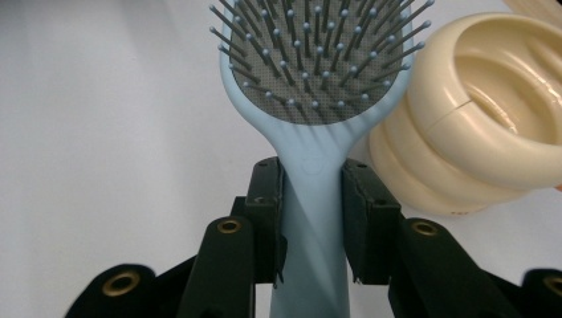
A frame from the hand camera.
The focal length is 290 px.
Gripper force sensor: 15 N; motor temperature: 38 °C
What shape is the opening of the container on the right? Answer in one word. Round
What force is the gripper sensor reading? 15 N
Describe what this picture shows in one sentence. A black gripper holds a hairbrush by its handle above a pale surface, with a ridged container to the right.
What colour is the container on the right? Cream or pale yellow
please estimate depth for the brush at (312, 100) about 8.0 cm
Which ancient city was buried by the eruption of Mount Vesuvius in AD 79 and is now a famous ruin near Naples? Pompeii
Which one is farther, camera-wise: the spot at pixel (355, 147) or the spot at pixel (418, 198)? the spot at pixel (355, 147)
